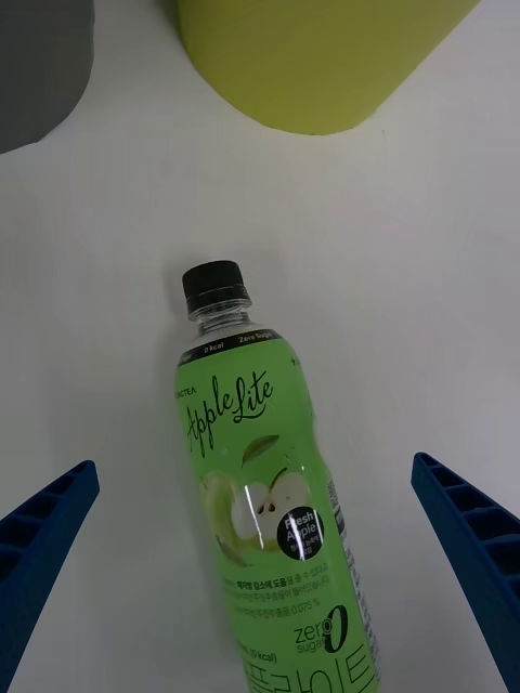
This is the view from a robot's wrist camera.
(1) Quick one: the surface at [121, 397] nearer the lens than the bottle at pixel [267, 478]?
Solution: No
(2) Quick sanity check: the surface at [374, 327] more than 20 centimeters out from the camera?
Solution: Yes
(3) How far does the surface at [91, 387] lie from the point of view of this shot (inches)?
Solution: Approximately 8.7 inches
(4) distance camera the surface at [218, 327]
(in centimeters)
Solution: Approximately 20.3 centimeters
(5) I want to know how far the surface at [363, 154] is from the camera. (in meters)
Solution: Approximately 0.292 meters
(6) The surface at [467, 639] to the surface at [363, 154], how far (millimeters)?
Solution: Approximately 314 millimeters
